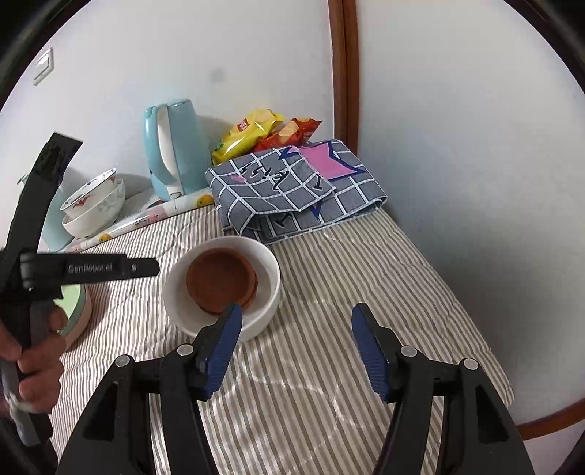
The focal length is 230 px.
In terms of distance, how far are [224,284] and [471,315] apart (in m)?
0.440

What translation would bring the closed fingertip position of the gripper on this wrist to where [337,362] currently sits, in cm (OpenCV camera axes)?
(4.0, 7.7, 7.3)

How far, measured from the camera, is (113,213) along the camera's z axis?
36.9 centimetres

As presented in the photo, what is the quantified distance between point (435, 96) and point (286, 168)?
1.004 feet

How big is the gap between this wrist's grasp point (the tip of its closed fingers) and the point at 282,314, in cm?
12.3

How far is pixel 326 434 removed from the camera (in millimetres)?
152

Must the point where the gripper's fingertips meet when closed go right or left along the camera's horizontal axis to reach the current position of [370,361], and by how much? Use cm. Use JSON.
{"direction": "right", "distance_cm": 2.9}

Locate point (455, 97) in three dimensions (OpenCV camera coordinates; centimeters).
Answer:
(25.4, -24.4, 23.0)

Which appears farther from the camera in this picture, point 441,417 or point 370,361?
point 441,417

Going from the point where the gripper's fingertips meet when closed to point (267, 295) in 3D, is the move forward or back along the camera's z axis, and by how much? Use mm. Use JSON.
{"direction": "forward", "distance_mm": 93}

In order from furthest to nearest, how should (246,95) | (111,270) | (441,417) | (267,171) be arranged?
1. (246,95)
2. (267,171)
3. (441,417)
4. (111,270)

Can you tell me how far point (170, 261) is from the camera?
308 millimetres

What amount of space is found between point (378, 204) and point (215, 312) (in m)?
0.292

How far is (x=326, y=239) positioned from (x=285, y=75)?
1.445ft

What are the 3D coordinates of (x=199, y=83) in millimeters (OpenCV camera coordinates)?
(-229, -390, 388)

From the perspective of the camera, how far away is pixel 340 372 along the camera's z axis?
0.639 ft

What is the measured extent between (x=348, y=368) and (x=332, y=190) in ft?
0.855

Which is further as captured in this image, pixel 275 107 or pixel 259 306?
pixel 275 107

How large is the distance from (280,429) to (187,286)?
0.167m

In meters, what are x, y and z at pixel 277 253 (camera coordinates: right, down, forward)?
(-0.026, 0.006, 0.309)

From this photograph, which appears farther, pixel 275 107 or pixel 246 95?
pixel 275 107

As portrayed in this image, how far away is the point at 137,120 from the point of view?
37.9cm

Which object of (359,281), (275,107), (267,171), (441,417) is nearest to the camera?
(441,417)

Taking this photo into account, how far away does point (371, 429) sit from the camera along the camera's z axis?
0.151 m

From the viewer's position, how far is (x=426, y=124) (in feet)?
1.047

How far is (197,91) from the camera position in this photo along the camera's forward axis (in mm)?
399

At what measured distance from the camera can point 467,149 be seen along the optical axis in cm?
25.6
